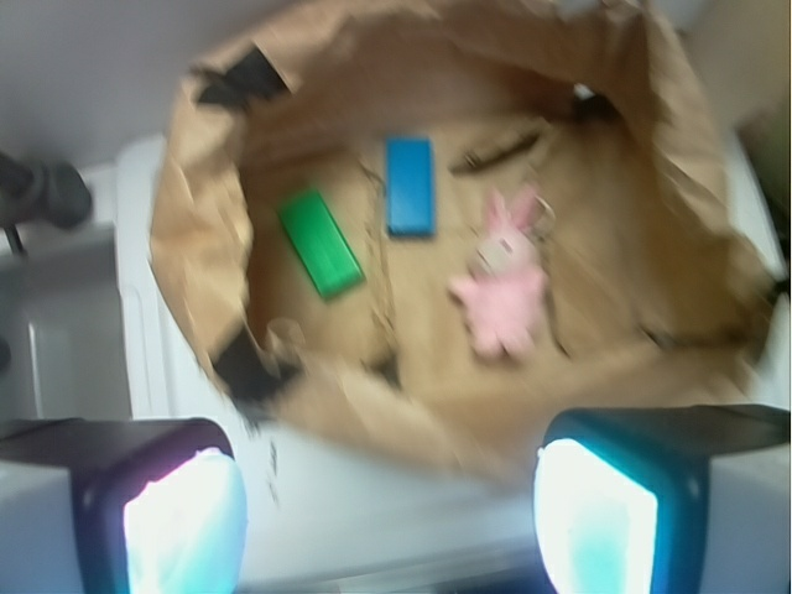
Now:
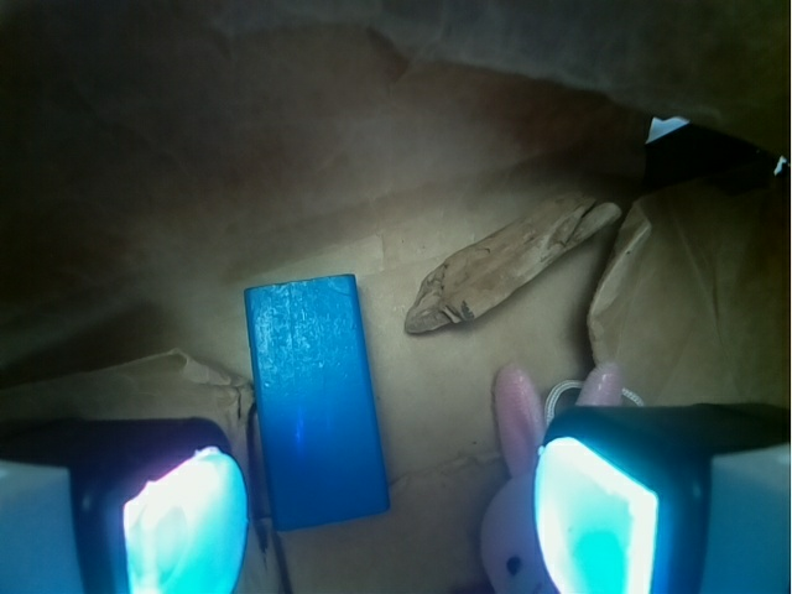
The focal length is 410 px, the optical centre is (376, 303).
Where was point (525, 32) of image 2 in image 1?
[501, 46]
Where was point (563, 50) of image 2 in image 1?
[514, 52]
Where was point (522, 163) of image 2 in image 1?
[512, 103]
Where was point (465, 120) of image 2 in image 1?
[486, 80]
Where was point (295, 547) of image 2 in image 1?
[389, 249]
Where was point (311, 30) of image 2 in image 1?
[430, 39]
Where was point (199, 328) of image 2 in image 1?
[361, 156]
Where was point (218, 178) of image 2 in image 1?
[383, 91]
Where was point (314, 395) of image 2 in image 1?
[408, 180]
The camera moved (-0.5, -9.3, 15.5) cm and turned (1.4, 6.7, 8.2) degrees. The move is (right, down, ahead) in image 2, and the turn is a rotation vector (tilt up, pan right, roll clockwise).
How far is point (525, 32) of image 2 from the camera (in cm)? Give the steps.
In image 1: (501, 46)
Lens distortion: too large to triangulate
Depth ≈ 7.3 cm
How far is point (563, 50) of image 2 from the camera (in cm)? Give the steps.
In image 1: (514, 52)
Lens distortion: too large to triangulate
Depth ≈ 7.4 cm
